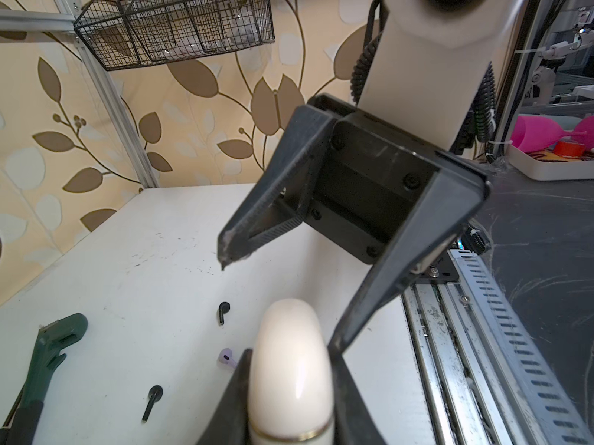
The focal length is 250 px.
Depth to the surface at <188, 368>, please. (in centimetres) Around 31.8 centimetres.
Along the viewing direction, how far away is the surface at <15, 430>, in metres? About 0.269 metres.
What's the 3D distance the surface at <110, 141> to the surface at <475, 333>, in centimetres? Around 92.7 centimetres, point to point.
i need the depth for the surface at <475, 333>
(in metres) Around 0.310 metres.
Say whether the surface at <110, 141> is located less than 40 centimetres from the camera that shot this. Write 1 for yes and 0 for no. 0
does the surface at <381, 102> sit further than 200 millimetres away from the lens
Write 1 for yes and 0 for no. 0
